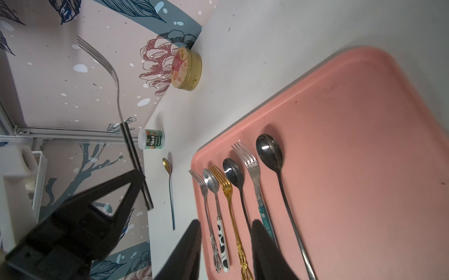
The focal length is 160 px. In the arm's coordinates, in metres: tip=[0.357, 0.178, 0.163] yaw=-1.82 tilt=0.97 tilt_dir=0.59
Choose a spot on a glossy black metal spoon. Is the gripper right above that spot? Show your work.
Glossy black metal spoon: at (267, 146)
Spot straight below the gripper: (315, 193)
Offset right in the image ~ -0.054 m
Offset up in the image ~ 0.057 m
Image right, in the arm's axes = (cos(yaw), sin(yaw)) = (cos(-1.82), sin(-1.82)) = (-0.247, -0.969)
Image up, in the arm's axes = (-sin(yaw), cos(yaw)) = (0.969, -0.247)
Move = offset right * image right + offset up * image up = -0.054 * (-0.247, -0.969) + 0.057 * (0.969, -0.247) = (0.069, 0.038) m
Goal = tip + move = (0.357, 0.178) + (0.069, 0.038) = (0.426, 0.216) m
Length of the move = sqrt(0.069**2 + 0.038**2) = 0.079 m
Lined up (within 0.02 m)? 0.079 >= 0.02, so no
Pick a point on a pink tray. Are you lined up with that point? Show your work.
Pink tray: at (354, 127)
Spot straight below the gripper: (315, 193)
Offset right in the image ~ 0.044 m
Offset up in the image ~ 0.072 m
Image right, in the arm's axes = (cos(yaw), sin(yaw)) = (cos(-1.82), sin(-1.82)) = (-0.247, -0.969)
Image up, in the arm's axes = (-sin(yaw), cos(yaw)) = (0.969, -0.247)
Move = offset right * image right + offset up * image up = 0.044 * (-0.247, -0.969) + 0.072 * (0.969, -0.247) = (0.059, -0.060) m
Goal = tip + move = (0.357, 0.178) + (0.059, -0.060) = (0.416, 0.118) m
Length of the move = sqrt(0.059**2 + (-0.060)**2) = 0.084 m
Lined up (within 0.02 m)? 0.084 >= 0.02, so no
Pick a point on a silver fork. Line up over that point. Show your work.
Silver fork: at (242, 151)
Spot straight below the gripper: (315, 193)
Offset right in the image ~ -0.119 m
Offset up in the image ~ 0.053 m
Image right, in the arm's axes = (cos(yaw), sin(yaw)) = (cos(-1.82), sin(-1.82)) = (-0.247, -0.969)
Image up, in the arm's axes = (-sin(yaw), cos(yaw)) = (0.969, -0.247)
Move = offset right * image right + offset up * image up = -0.119 * (-0.247, -0.969) + 0.053 * (0.969, -0.247) = (0.081, 0.102) m
Goal = tip + move = (0.357, 0.178) + (0.081, 0.102) = (0.438, 0.280) m
Length of the move = sqrt(0.081**2 + 0.102**2) = 0.130 m
Lined up to begin with (within 0.02 m)? 0.130 >= 0.02, so no
